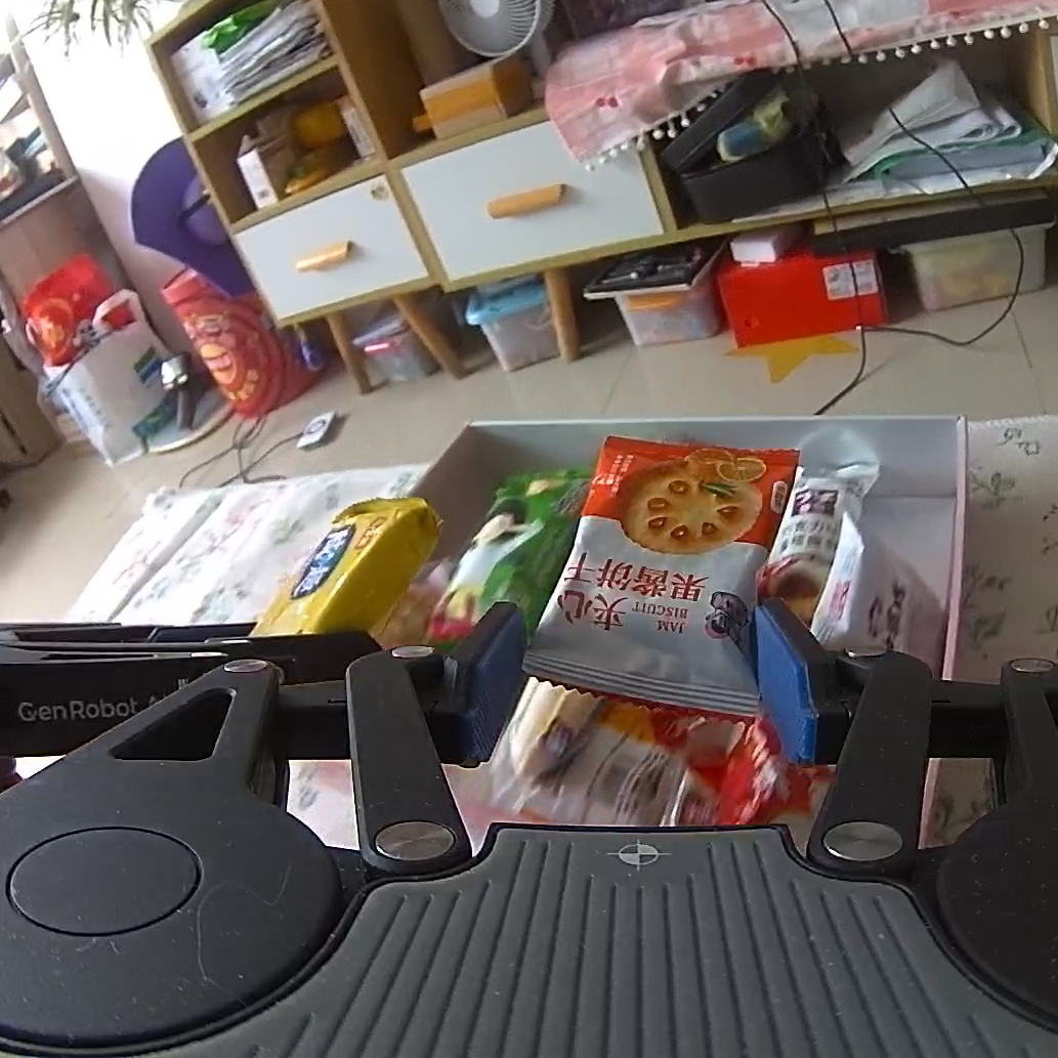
Operator: To reach the red box at (795, 297) in this image, which way should the jam biscuit packet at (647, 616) go vertically?
Robot: up
Operator: In terms of distance from the camera, is the red box at (795, 297) closer or farther than the jam biscuit packet?
Robot: farther
Operator: Does the red box at (795, 297) have to shift right or left so it's in the horizontal middle of the photo?
Robot: left
